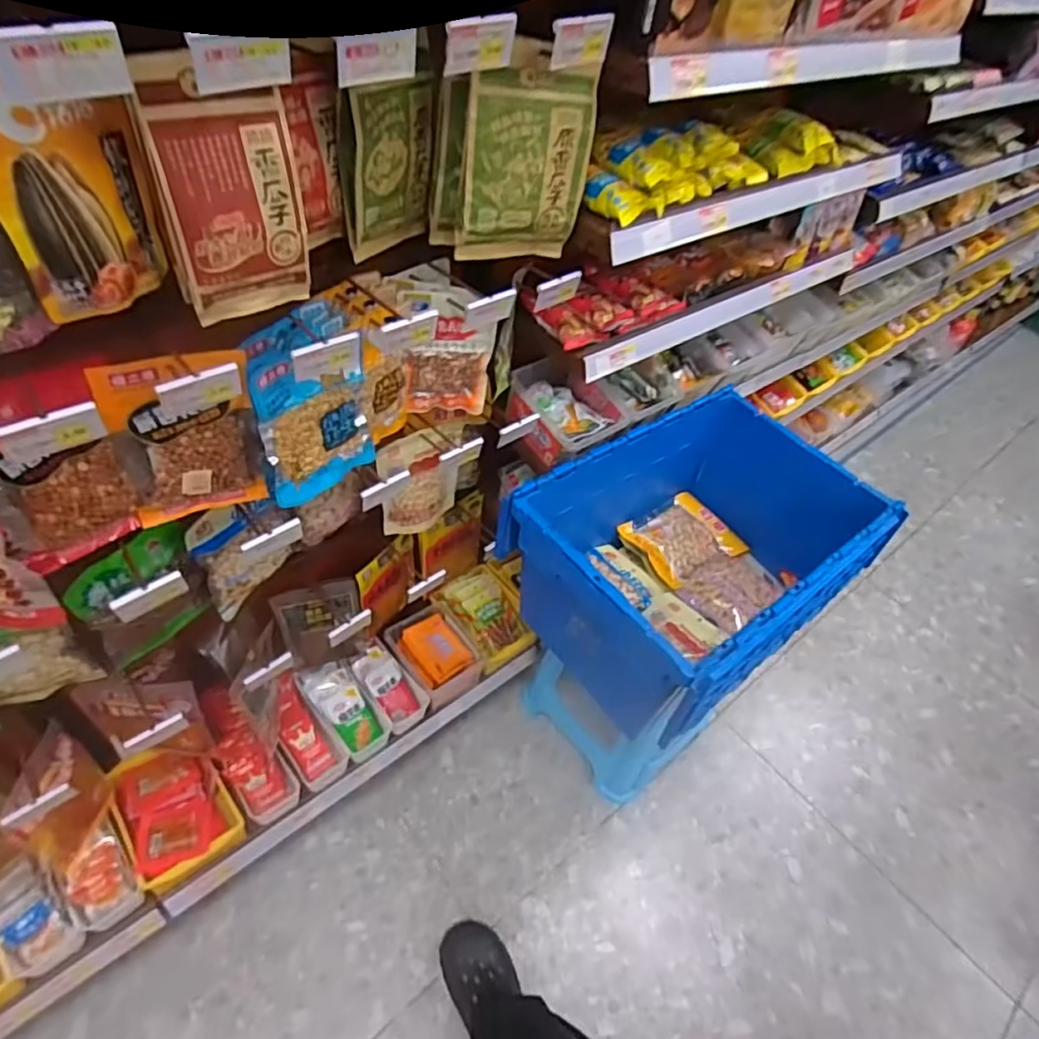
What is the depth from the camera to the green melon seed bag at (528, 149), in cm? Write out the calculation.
Edge pixels: (531, 39), (511, 258)
Real size across the line of sight ≈ 28.1 cm
Size in pixels = √((531 - 511)² + (258 - 39)²) = 220 px
Focal length ≈ 640 px
Depth = focal length × real size / size in pixels = 640 × 28.1 / 220 = 81.7 cm
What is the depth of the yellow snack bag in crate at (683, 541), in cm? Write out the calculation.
Edge pixels: (617, 527), (748, 550)
Real size across the line of sight ≈ 27.3 cm
Size in pixels = √((748 - 617)² + (550 - 527)²) = 133 px
Depth = focal length × real size / size in pixels = 640 × 27.3 / 133 = 131.4 cm
